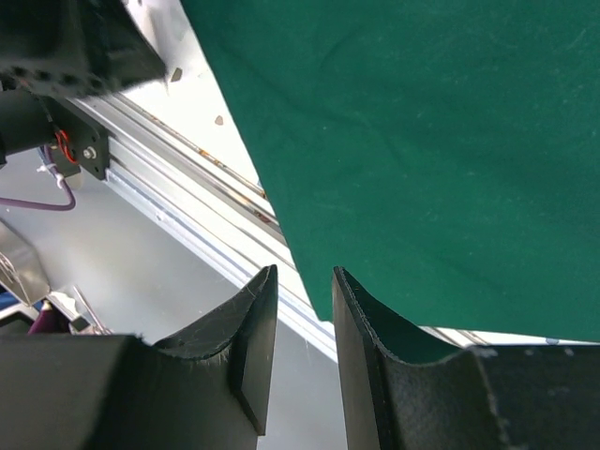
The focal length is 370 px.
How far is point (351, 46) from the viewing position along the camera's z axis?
0.209 meters

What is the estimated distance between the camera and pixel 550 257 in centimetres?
20.4

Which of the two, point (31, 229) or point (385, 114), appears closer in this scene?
point (385, 114)

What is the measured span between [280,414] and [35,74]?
0.433 meters

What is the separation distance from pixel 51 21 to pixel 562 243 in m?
0.293

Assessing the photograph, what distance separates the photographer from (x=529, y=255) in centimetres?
21.0

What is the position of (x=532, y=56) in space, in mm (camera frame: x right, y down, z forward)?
(103, -80, 167)

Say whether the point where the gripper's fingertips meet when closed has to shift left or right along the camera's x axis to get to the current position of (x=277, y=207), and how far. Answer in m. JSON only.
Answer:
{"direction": "left", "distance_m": 0.023}

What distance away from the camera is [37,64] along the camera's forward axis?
20.6cm

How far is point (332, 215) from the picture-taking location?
0.274 meters

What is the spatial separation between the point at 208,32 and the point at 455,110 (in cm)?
17.7

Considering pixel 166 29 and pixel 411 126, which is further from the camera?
pixel 166 29

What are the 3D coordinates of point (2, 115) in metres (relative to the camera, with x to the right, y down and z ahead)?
(-0.313, -0.118, 0.373)

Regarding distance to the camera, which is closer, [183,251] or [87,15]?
[87,15]

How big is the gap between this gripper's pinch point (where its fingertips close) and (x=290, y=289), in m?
0.199

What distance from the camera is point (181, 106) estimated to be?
0.311 metres

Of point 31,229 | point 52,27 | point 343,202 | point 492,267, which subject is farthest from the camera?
point 31,229

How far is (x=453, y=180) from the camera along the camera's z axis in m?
0.214

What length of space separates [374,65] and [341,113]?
36mm

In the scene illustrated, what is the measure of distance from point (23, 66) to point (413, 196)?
0.792 ft

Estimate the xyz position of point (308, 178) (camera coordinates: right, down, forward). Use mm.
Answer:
(1, -38, 270)

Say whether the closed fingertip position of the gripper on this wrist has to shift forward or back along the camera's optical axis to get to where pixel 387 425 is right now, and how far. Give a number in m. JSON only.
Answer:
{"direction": "back", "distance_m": 0.087}

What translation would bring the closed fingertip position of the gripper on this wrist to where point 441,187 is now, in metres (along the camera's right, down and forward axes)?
(0.081, -0.044, 0.071)

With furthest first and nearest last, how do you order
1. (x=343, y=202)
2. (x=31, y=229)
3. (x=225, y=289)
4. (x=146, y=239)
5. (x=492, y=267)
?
1. (x=31, y=229)
2. (x=146, y=239)
3. (x=225, y=289)
4. (x=343, y=202)
5. (x=492, y=267)

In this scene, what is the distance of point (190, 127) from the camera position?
316 mm

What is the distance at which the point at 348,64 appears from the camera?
0.215 metres

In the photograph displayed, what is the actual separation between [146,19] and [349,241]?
23.5 cm
